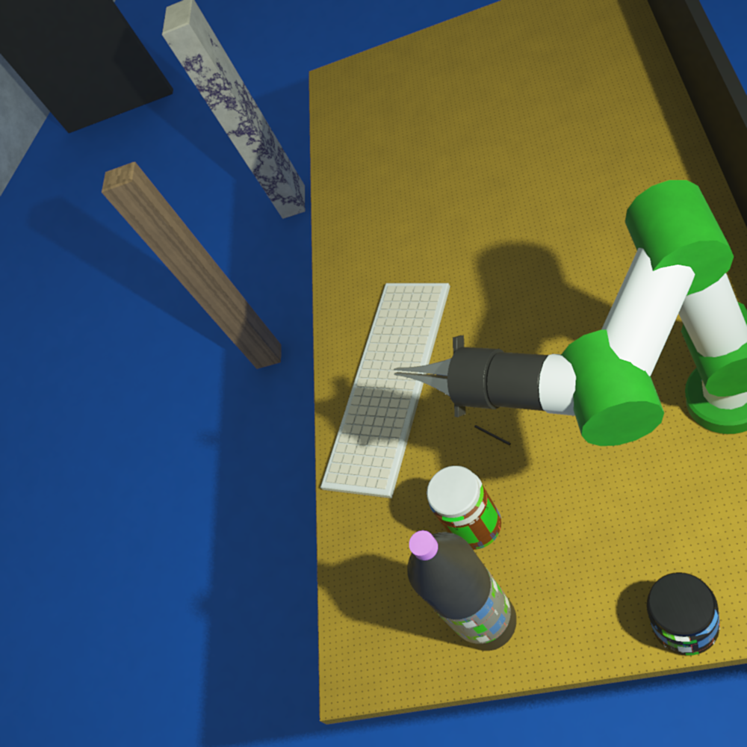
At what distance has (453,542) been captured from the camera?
1002 mm

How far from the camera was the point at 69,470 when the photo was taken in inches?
107.01

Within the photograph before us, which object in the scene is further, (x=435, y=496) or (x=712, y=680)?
(x=712, y=680)

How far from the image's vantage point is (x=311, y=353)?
2.610 metres

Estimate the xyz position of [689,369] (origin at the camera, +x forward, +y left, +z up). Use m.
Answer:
(1.297, -0.497, 0.006)

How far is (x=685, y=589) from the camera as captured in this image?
1.036m

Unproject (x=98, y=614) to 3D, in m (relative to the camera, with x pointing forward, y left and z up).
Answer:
(2.374, 0.791, -0.692)

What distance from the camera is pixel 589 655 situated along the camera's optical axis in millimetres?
1126

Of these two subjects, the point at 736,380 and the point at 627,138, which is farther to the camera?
the point at 627,138

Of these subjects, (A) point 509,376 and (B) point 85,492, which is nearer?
(A) point 509,376

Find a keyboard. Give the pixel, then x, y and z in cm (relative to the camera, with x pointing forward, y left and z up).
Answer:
(384,394), at (146.2, -1.9, -3.6)

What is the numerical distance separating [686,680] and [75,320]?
95.01 inches

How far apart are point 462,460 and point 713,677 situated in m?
0.842

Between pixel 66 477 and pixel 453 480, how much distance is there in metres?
1.896

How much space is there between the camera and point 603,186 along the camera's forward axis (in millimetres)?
1557

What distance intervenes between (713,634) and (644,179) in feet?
2.778

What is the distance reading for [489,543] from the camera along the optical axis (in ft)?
4.112

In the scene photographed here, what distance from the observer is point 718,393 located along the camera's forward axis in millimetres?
1133
